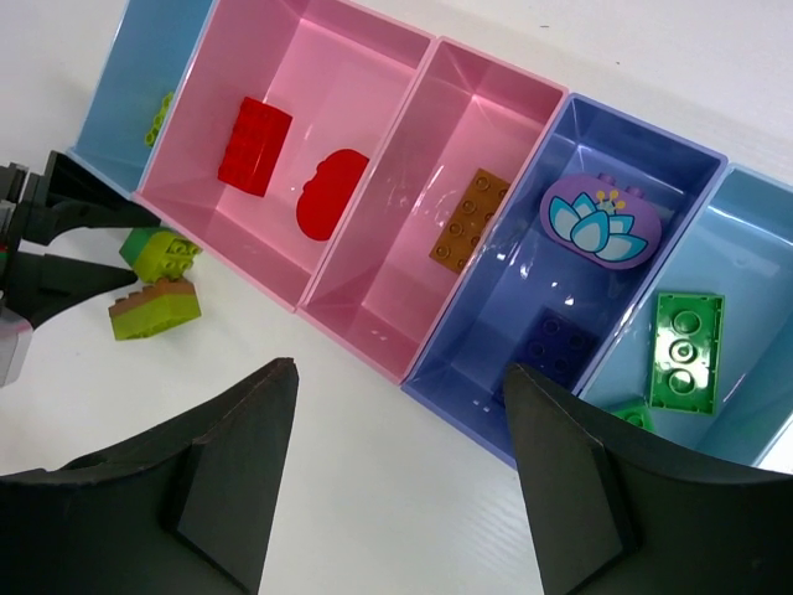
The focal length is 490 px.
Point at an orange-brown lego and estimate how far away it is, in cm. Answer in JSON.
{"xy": [470, 220], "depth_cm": 30.1}
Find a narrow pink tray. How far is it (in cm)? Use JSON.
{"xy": [373, 299], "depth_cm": 33.5}
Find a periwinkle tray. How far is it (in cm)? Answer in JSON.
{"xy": [496, 373], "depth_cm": 30.6}
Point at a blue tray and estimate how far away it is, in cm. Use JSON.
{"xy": [744, 248], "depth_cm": 25.7}
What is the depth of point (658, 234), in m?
0.243
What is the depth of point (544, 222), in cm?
26.3
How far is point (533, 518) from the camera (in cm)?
11.9
